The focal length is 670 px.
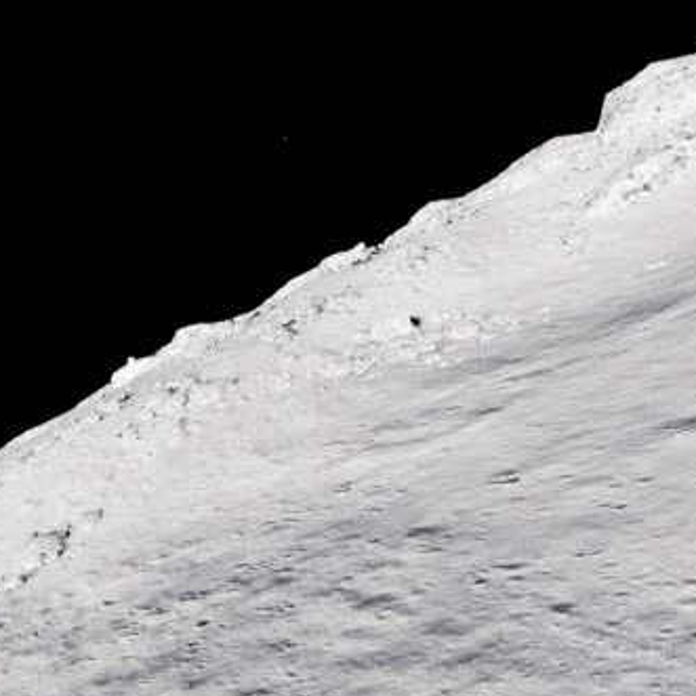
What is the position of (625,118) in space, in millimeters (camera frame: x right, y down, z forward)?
(24640, -21242, 63869)

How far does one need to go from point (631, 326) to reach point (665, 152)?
1067 inches

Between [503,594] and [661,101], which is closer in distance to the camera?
[503,594]

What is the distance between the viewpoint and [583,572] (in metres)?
13.2

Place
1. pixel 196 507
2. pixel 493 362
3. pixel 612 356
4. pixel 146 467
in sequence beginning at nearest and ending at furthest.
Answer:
pixel 612 356 → pixel 196 507 → pixel 493 362 → pixel 146 467

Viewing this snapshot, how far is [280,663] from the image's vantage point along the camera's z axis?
14.1m

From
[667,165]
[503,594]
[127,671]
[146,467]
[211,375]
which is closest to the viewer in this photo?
[503,594]

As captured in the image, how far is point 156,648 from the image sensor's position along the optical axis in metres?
17.2

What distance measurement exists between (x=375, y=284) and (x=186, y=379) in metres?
15.7

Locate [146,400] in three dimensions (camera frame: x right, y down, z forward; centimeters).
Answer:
(-1343, 335, 4328)

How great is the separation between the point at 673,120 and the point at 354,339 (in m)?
37.6

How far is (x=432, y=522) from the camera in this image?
17693 millimetres

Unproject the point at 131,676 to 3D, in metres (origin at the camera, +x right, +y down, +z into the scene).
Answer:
(-5.17, 7.52, 16.19)

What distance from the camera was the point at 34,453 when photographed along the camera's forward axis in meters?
46.2

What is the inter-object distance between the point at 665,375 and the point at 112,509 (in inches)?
938

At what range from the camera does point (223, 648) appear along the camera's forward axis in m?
15.6

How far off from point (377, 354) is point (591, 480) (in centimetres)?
2112

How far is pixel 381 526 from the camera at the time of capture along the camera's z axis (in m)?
18.7

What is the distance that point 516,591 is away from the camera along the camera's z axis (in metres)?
13.4

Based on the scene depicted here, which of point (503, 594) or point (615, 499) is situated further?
point (615, 499)

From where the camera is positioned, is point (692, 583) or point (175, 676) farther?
point (175, 676)

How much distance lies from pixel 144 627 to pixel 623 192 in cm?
4228

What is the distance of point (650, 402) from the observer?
19.6m
